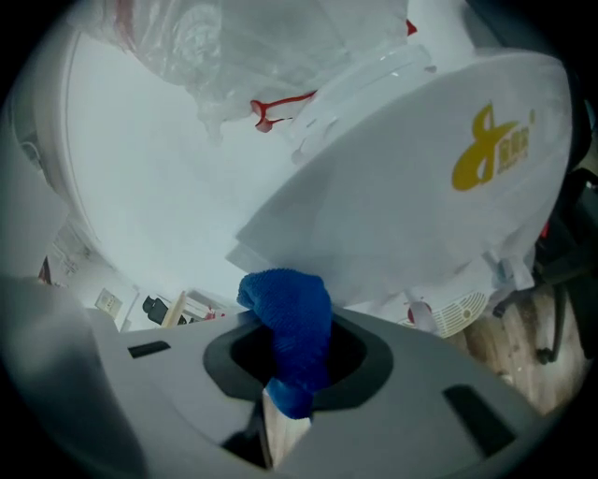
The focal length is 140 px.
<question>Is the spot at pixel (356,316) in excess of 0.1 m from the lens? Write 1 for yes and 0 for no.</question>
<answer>0</answer>
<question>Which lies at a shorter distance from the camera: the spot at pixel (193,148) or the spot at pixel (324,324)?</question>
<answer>the spot at pixel (324,324)</answer>
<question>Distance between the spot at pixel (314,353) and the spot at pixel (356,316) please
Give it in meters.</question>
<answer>approximately 0.034 m</answer>
